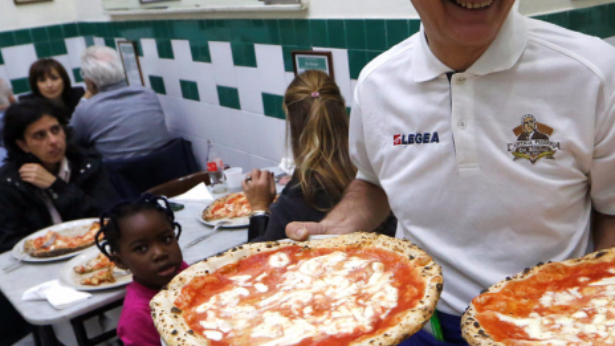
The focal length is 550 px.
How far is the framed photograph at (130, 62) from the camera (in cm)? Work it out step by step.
Edge pixels: (124, 38), (137, 86)
Physical size ≈ 36.8 cm
Size in the image = √((137 − 124)² + (86 − 38)²) = 50 px
Depth = focal length × physical size / size in the image = 550 × 36.8 / 50 = 404.8 cm
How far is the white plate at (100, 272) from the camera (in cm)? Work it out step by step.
Edge pixels: (61, 281), (128, 270)
Physical size ≈ 24.6 cm
Size in the image = √((128 − 61)² + (281 − 270)²) = 68 px
Depth = focal length × physical size / size in the image = 550 × 24.6 / 68 = 199.0 cm
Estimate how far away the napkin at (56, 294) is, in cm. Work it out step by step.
Edge pixels: (21, 299), (91, 296)
Physical size ≈ 24.5 cm
Size in the image = √((91 − 21)² + (299 − 296)²) = 70 px
Depth = focal length × physical size / size in the image = 550 × 24.5 / 70 = 192.5 cm
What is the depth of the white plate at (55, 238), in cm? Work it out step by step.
Edge pixels: (11, 252), (98, 230)
Physical size ≈ 38.9 cm
Size in the image = √((98 − 11)² + (252 − 230)²) = 90 px
Depth = focal length × physical size / size in the image = 550 × 38.9 / 90 = 237.7 cm
